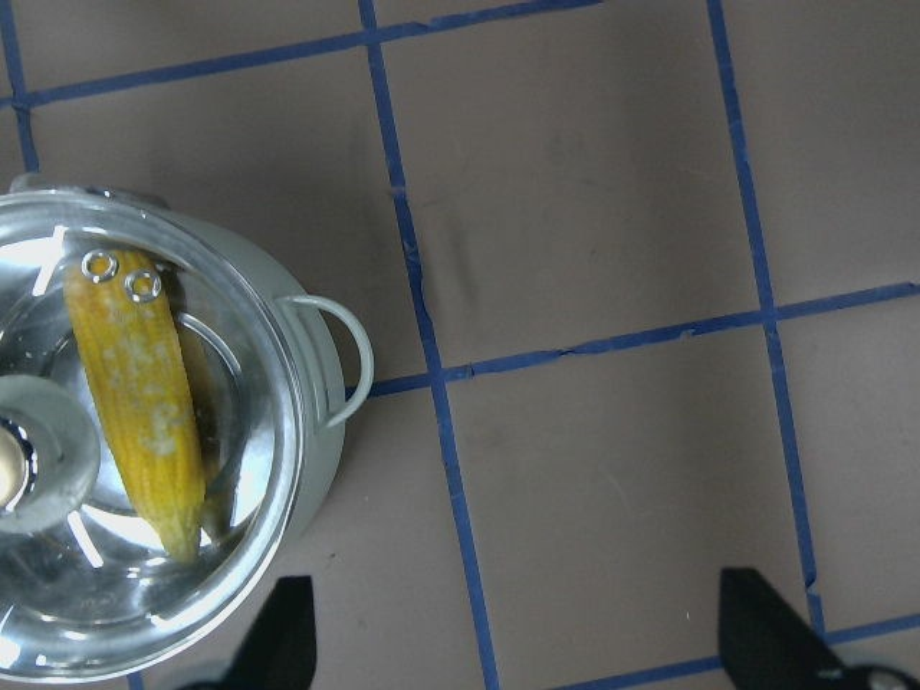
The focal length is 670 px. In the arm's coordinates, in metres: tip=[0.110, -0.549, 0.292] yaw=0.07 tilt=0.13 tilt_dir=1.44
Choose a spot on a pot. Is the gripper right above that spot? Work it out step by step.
Pot: at (97, 600)
Spot straight below the gripper: (471, 434)
Gap right in the image ≈ -0.211 m
Gap up in the image ≈ -0.075 m
Image right, in the arm's axes = (cos(yaw), sin(yaw)) = (cos(0.07), sin(0.07)) = (0.998, 0.070)
Image up, in the arm's axes = (-sin(yaw), cos(yaw)) = (-0.070, 0.998)
Move = gap right * image right + gap up * image up = -0.211 * (0.998, 0.070) + (-0.075) * (-0.070, 0.998) = (-0.205, -0.090) m
New position = tip + move = (0.110, -0.549) + (-0.205, -0.090) = (-0.095, -0.639) m
Length of the move = sqrt((-0.205)^2 + (-0.090)^2) = 0.224 m
Lined up (within 0.02 m)? 0.224 >= 0.02, so no
